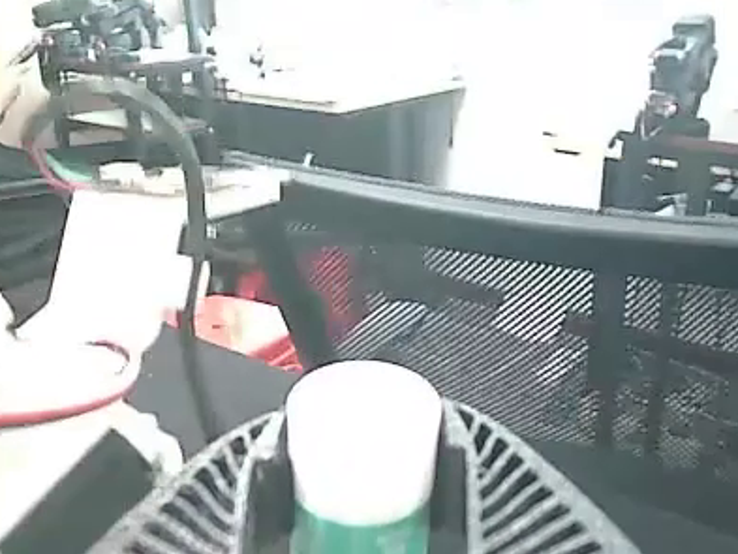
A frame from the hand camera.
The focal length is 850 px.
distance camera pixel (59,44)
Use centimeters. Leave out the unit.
338.6
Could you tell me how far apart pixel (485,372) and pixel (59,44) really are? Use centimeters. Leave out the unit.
323.5
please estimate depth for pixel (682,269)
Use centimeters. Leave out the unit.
45.6
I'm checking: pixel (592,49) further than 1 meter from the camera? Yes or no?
yes
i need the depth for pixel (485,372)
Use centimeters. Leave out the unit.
57.5
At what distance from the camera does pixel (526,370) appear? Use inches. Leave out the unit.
21.9
